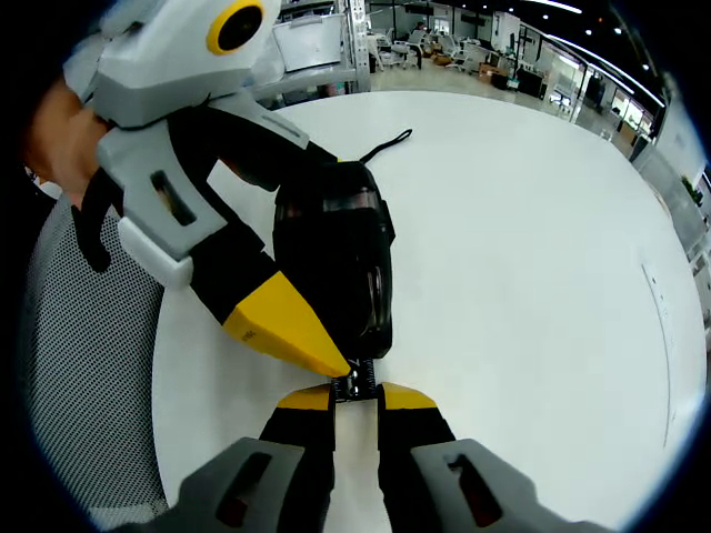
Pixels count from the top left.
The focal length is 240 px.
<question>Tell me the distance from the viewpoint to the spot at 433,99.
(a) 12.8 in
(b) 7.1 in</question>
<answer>a</answer>
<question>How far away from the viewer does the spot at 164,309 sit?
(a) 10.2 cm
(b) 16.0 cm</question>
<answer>b</answer>
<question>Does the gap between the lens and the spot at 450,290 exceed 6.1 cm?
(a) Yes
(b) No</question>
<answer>a</answer>
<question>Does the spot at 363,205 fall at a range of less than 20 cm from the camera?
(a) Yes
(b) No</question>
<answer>a</answer>
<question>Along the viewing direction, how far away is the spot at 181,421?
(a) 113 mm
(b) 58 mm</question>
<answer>a</answer>
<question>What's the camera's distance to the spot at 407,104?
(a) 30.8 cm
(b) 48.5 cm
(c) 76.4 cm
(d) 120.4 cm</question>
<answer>a</answer>
